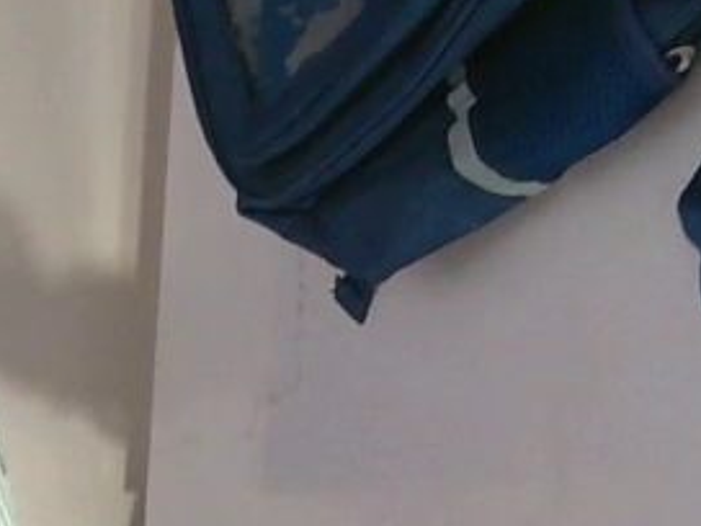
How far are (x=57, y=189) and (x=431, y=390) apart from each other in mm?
405

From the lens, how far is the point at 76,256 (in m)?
0.761

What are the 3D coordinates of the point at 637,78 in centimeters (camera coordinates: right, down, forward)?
(9.2, -5.9, 32.9)

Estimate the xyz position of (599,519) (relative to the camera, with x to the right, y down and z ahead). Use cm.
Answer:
(9.2, 9.4, 36.2)

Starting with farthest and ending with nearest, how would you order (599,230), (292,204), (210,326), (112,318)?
(112,318) > (210,326) > (292,204) > (599,230)

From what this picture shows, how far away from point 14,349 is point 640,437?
51.4 cm

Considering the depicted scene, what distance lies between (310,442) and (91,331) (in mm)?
288

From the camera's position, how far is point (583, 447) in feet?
1.222

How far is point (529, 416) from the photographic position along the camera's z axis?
39.9 centimetres

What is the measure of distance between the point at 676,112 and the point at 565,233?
2.51 inches

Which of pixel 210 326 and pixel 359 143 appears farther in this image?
pixel 210 326

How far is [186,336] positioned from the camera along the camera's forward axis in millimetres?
686

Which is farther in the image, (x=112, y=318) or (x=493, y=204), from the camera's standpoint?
(x=112, y=318)

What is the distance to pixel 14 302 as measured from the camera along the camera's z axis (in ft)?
2.408

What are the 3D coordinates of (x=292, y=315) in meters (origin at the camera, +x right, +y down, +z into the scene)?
(-0.032, 0.030, 0.565)

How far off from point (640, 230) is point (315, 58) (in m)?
0.146

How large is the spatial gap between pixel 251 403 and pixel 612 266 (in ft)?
0.942

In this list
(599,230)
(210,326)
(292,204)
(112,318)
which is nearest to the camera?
(599,230)

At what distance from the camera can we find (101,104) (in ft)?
2.544

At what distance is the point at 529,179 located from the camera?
1.227 ft

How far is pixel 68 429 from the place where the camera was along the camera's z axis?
75.2cm

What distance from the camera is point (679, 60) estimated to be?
32.7 cm

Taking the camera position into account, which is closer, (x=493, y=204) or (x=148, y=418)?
(x=493, y=204)
